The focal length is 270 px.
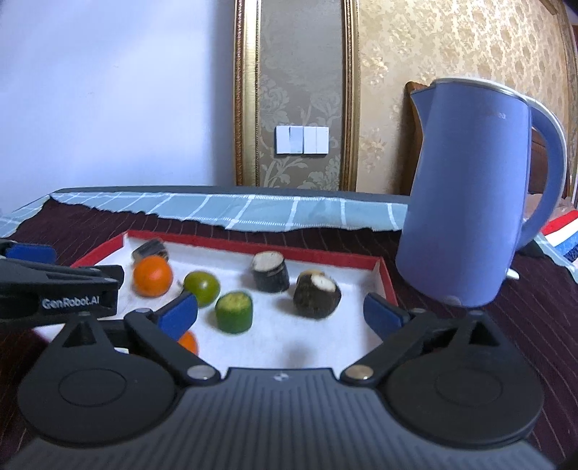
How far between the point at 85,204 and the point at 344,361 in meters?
0.660

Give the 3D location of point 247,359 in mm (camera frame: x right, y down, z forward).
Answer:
(-25, 96, 184)

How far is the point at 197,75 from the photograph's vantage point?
2.539 feet

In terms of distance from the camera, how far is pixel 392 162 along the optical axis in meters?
0.961

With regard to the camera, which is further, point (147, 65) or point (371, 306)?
point (147, 65)

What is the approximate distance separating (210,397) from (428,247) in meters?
0.266

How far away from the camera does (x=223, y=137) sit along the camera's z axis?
873 mm

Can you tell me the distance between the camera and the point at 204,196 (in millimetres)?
548

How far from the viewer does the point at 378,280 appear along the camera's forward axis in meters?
0.252

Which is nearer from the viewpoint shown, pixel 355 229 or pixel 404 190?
pixel 355 229

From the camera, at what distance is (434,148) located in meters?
0.233

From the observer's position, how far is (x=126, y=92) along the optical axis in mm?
751

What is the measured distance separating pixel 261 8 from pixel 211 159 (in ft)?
1.823

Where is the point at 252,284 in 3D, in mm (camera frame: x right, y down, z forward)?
(-30, 56, 273)

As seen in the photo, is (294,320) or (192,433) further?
(294,320)

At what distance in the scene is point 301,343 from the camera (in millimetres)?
200

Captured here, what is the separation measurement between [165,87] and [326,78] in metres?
0.545

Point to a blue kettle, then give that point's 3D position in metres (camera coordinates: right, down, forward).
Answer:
[470,195], at (0.176, -0.032, 0.206)
